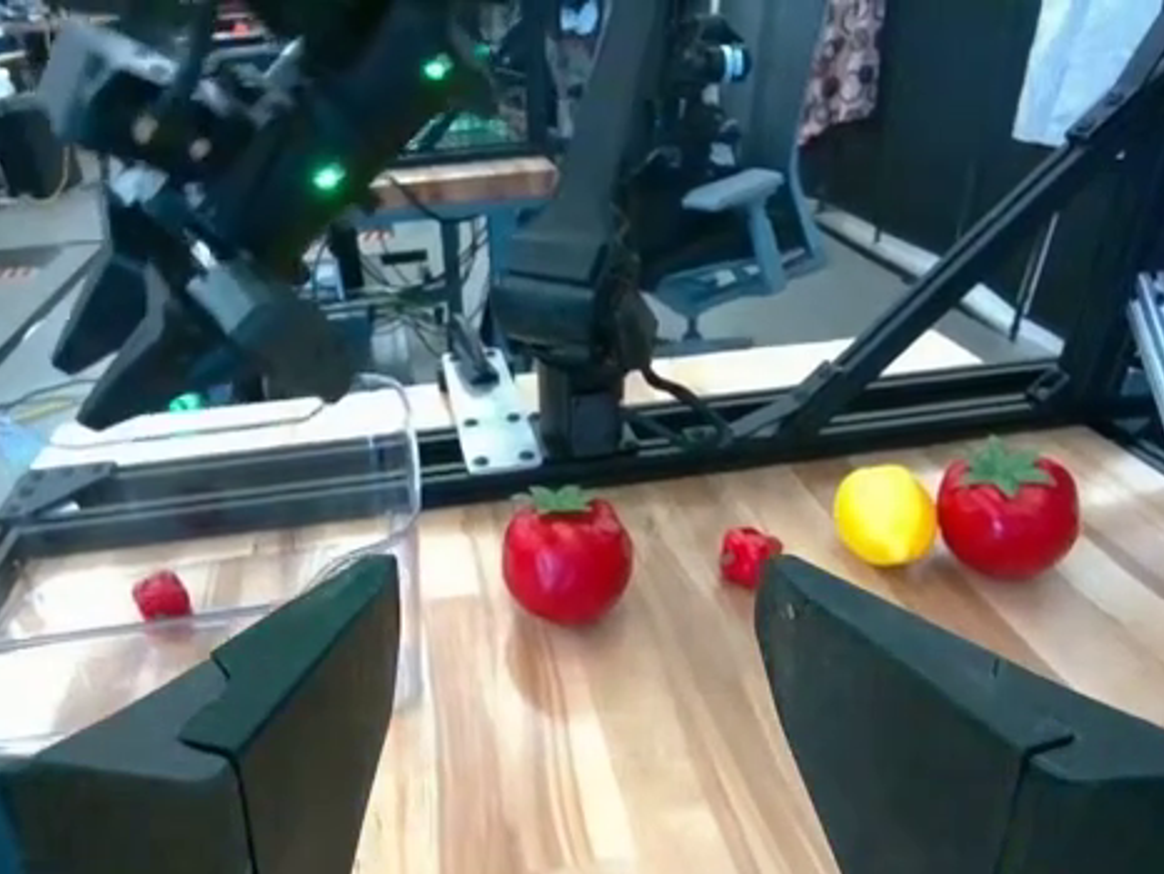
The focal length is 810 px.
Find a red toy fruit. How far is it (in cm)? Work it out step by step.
Position in the image: (568, 540)
Edges: (567, 488), (567, 623)
Apparent size = 623 − 488 = 135 px
Actual size ≈ 6.8 cm
Distance from the camera = focal length × actual size ÷ apparent size = 810 × 6.8 ÷ 135 = 40.8 cm
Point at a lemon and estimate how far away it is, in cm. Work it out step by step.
Position in the image: (885, 510)
Edges: (885, 465), (885, 565)
Apparent size = 565 − 465 = 100 px
Actual size ≈ 5.5 cm
Distance from the camera = focal length × actual size ÷ apparent size = 810 × 5.5 ÷ 100 = 44.5 cm
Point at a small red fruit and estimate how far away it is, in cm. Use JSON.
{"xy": [163, 598], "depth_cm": 43.1}
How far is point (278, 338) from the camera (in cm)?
26.7
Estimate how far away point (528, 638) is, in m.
0.414
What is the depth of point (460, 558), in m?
0.474
